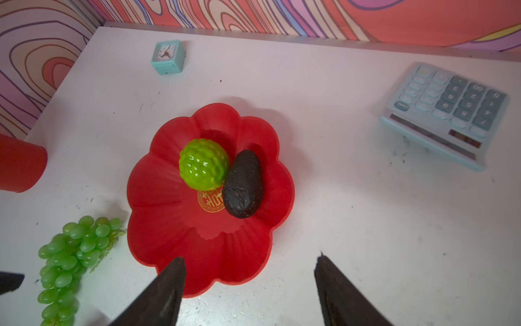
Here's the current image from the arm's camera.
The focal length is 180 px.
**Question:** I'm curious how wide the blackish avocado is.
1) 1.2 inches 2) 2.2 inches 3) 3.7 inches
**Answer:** 2

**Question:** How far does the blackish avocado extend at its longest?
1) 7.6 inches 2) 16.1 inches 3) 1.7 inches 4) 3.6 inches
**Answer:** 4

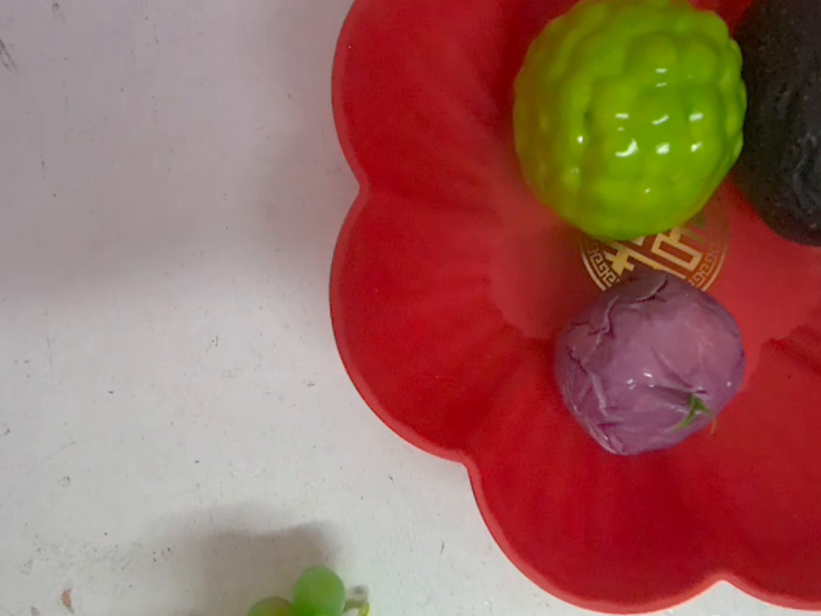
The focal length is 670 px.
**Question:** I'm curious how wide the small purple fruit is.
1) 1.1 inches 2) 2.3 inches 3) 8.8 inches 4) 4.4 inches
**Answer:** 2

